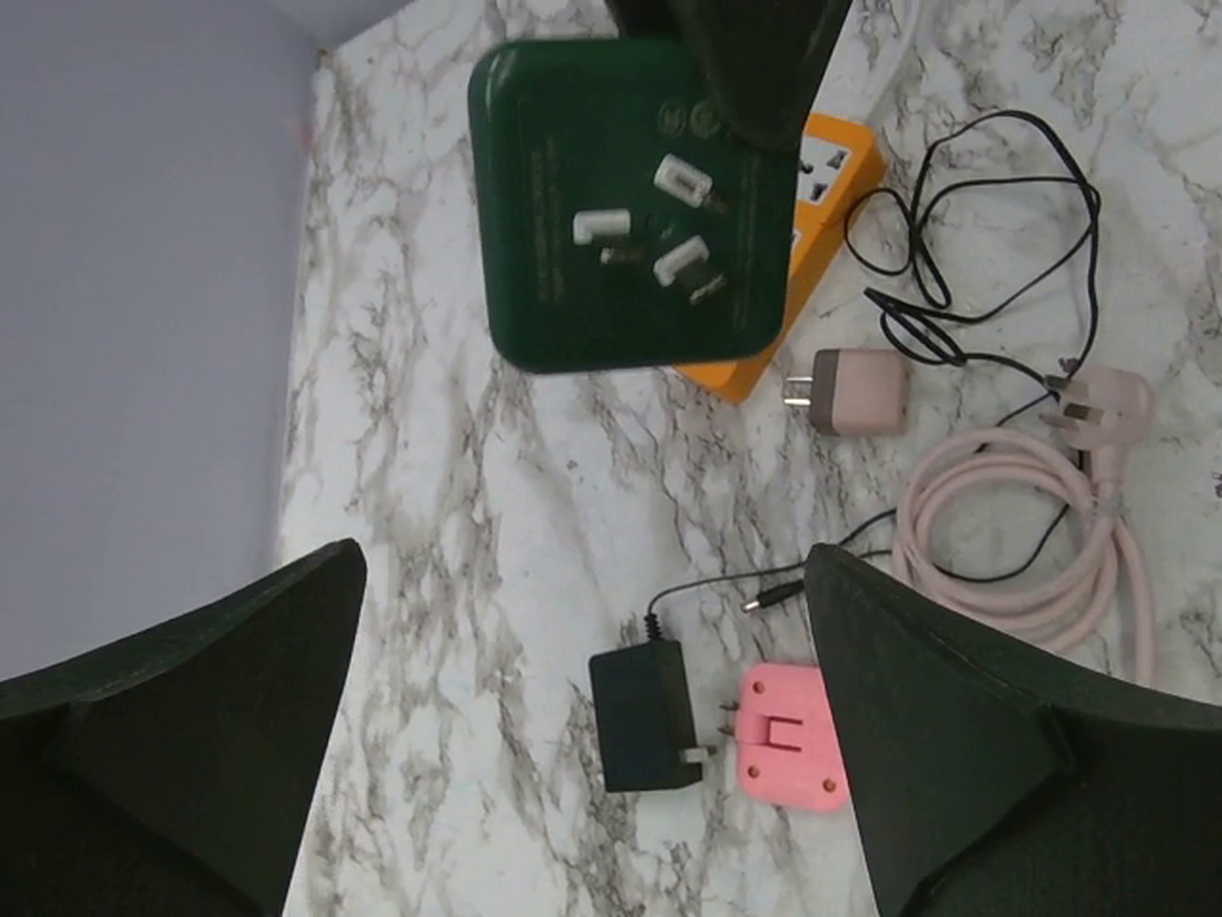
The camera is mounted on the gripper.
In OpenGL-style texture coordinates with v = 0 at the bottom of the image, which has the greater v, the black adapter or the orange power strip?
the orange power strip
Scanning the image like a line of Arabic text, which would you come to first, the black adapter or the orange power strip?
the orange power strip
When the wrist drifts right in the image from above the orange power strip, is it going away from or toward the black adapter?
away from
